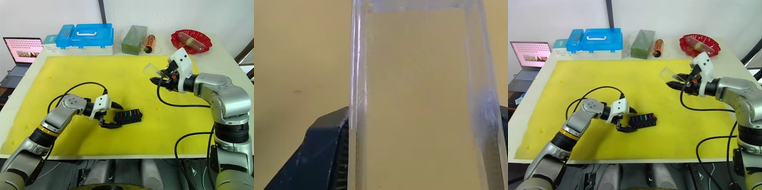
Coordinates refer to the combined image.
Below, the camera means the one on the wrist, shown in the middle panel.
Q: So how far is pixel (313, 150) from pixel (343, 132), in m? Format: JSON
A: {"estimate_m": 0.011}
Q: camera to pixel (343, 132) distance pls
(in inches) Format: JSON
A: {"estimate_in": 3.2}
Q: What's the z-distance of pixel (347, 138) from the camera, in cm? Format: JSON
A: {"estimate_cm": 8.1}
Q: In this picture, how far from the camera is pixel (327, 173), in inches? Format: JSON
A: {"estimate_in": 2.6}
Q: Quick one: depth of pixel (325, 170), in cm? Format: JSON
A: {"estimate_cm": 6.7}
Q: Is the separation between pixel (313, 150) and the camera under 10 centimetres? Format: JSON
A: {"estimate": true}
